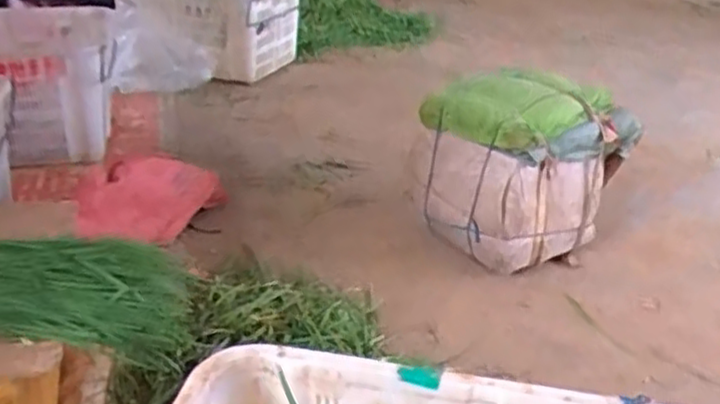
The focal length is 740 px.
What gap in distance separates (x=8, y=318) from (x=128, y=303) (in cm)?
15.2

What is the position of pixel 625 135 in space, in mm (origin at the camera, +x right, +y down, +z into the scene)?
(587, -147, 1645)

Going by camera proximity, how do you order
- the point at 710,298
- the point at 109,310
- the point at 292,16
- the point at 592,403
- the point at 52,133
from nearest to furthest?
1. the point at 592,403
2. the point at 109,310
3. the point at 710,298
4. the point at 52,133
5. the point at 292,16

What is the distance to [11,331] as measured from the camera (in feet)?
3.049

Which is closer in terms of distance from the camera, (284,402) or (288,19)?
(284,402)

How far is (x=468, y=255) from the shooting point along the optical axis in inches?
64.73

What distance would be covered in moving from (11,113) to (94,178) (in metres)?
0.441

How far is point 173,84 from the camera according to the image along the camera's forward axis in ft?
8.676

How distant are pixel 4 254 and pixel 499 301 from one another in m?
0.994

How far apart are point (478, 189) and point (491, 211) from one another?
2.19 inches

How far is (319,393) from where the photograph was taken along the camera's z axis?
89.7 cm

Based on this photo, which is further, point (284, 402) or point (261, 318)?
point (261, 318)

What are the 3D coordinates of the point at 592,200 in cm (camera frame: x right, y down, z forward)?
(53.1, -0.3, 170.0)

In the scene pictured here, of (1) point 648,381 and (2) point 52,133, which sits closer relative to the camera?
(1) point 648,381

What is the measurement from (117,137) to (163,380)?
4.131 ft

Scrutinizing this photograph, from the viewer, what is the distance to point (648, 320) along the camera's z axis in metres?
1.511

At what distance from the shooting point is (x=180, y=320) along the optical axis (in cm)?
103.5

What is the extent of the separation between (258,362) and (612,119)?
1090 millimetres

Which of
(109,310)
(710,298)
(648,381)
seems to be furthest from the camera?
(710,298)

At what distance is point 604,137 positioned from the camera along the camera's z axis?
5.356ft

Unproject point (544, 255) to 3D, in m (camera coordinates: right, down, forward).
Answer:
(0.412, 0.120, 1.662)

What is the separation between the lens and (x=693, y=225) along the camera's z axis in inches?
74.84

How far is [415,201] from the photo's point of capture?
1.727 meters
